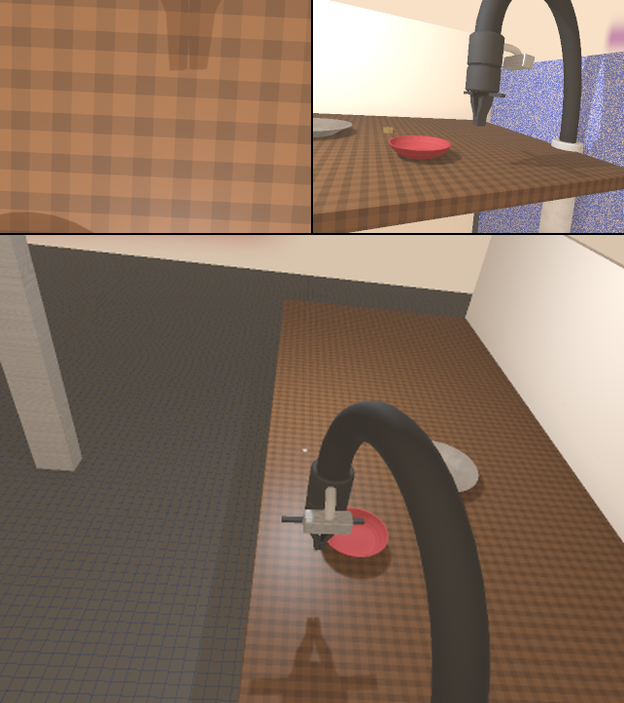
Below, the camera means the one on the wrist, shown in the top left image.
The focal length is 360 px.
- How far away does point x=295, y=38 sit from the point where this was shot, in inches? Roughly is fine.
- 7 inches
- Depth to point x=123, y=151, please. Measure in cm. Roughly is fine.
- 19 centimetres
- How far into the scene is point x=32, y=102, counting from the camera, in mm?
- 197 millimetres
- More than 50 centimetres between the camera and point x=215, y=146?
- Nope
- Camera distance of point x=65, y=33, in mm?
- 193 millimetres
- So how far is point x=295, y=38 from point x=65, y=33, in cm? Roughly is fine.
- 12 centimetres
